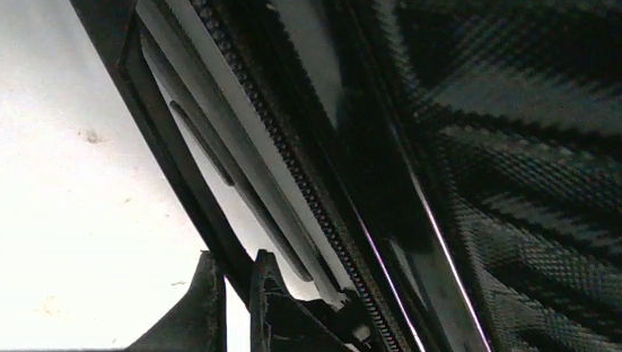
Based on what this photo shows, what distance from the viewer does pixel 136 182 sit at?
0.613ft

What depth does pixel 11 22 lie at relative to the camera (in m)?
0.146

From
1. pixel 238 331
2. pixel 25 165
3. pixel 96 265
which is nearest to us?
pixel 238 331

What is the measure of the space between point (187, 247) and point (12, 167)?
80mm

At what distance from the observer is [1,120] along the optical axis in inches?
5.97

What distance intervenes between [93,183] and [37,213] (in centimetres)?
2.3

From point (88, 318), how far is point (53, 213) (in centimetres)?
5.0

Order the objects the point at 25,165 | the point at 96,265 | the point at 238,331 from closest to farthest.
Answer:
the point at 238,331 < the point at 25,165 < the point at 96,265

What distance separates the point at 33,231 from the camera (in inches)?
6.61

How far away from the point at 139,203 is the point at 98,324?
0.185 feet

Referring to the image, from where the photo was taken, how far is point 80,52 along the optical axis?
6.35 inches

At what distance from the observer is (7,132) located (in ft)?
0.504

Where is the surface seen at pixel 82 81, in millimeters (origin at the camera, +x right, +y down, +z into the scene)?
(-81, -33, 164)

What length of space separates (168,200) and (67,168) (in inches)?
1.71

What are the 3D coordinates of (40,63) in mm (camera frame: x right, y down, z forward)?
(-91, -38, 154)

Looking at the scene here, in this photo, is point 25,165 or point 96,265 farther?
point 96,265

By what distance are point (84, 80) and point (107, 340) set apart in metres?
0.112

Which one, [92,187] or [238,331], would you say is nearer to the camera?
[238,331]

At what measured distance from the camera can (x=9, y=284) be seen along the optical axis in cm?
16.8

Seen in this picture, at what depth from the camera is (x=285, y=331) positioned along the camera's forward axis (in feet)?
0.271

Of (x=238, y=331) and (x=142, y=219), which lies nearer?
(x=238, y=331)

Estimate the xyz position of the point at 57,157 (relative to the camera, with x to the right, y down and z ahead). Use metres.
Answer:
(-0.092, -0.007, 0.166)

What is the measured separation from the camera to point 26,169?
0.161 metres
